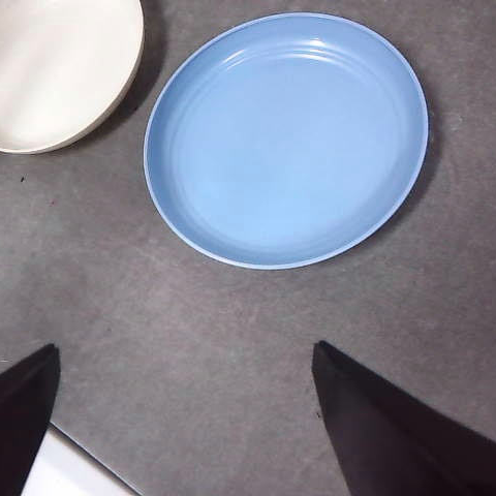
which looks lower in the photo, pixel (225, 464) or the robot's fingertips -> Pixel (225, 464) is lower in the photo.
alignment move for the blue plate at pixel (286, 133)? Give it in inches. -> Lining the jaws up with the blue plate at pixel (286, 133) requires a translation of 3.0 inches to the right and 1.0 inches up.
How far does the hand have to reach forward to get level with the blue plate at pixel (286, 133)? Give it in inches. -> Measured along the approach axis, the fingertips are short of the blue plate at pixel (286, 133) by 10.0 inches.
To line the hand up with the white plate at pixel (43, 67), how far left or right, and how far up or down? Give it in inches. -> The alignment correction needed for the white plate at pixel (43, 67) in the gripper frame is 5.3 inches to the left and 2.7 inches up.
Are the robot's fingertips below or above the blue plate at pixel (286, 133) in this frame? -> The robot's fingertips appear below the blue plate at pixel (286, 133) in the frame.
